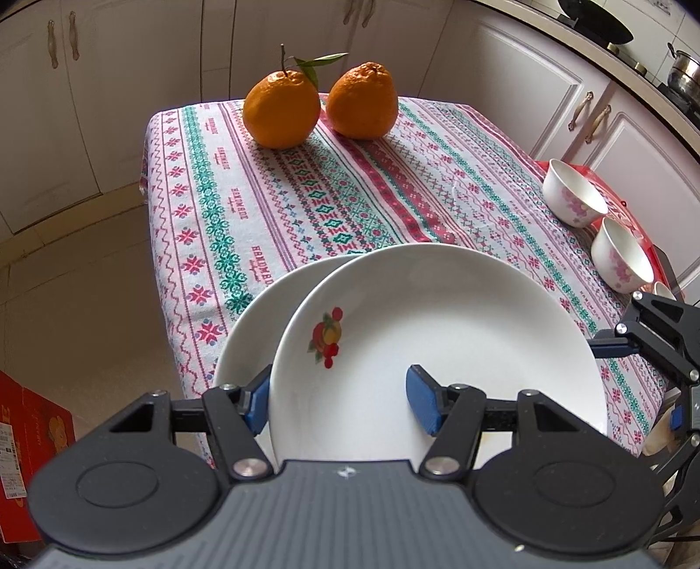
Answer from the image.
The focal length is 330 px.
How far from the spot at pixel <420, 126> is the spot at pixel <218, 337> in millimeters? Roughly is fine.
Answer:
Best guess: 394 mm.
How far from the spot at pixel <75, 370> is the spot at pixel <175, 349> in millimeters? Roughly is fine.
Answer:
Best guess: 761 mm.
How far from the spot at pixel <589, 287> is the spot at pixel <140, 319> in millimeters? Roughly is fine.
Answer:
Best guess: 944 mm.
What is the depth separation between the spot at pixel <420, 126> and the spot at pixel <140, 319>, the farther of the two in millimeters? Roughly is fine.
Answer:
That's about 324 mm.
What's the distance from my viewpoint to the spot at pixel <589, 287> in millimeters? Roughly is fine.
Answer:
It's roughly 311 mm from the lens.
